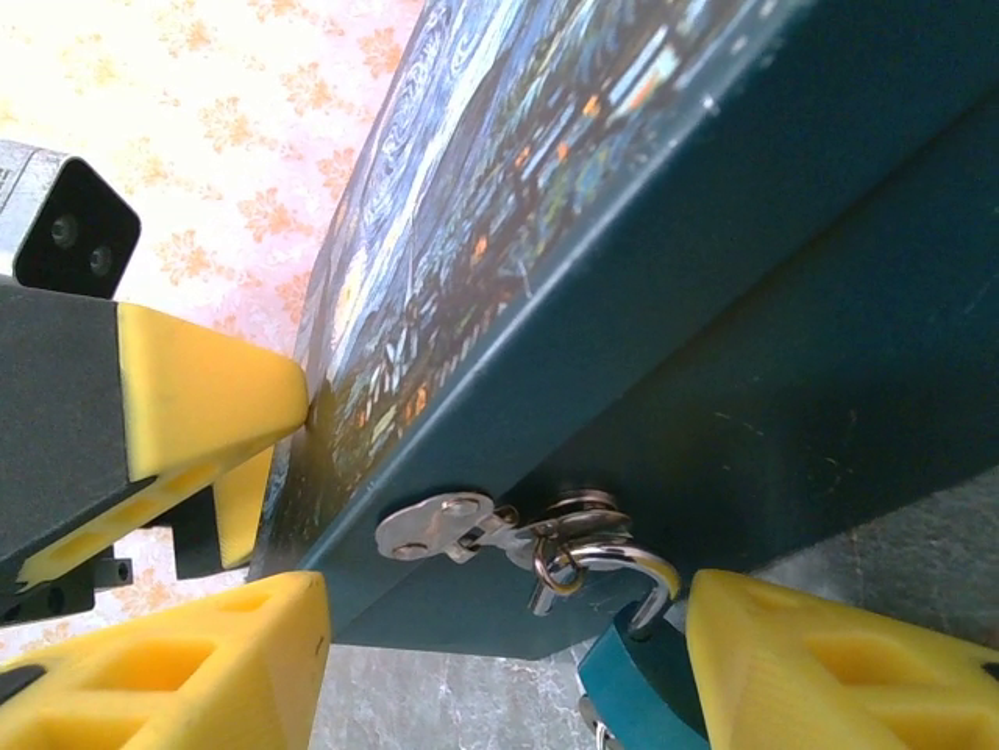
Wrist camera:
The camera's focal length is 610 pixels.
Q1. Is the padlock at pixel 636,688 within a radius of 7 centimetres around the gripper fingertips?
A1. yes

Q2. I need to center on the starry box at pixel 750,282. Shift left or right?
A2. right

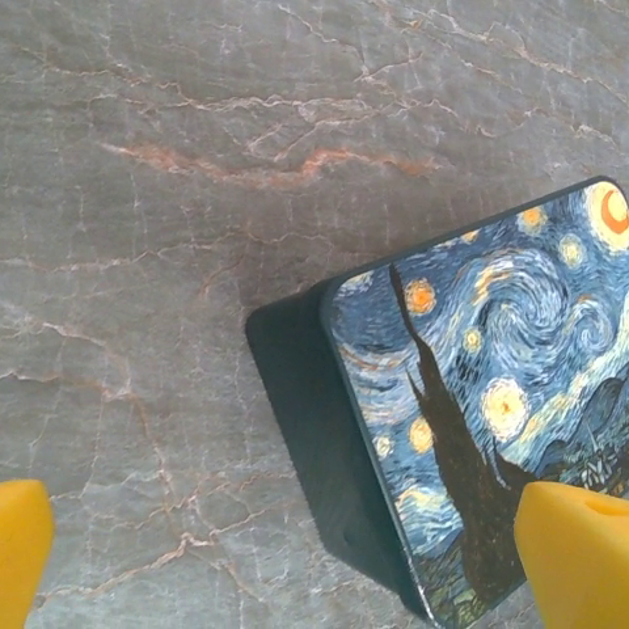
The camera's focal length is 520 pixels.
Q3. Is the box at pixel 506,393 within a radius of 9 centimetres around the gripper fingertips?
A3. no

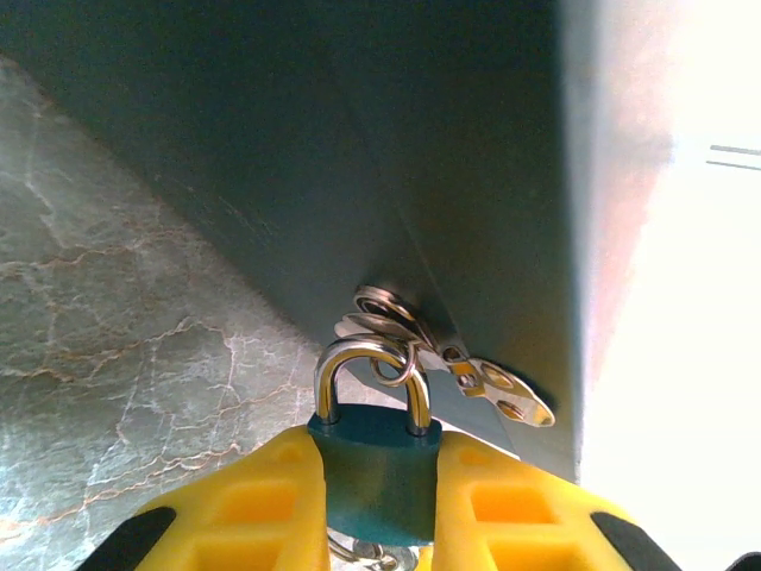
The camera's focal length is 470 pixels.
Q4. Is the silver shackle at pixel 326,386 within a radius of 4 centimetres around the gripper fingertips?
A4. yes

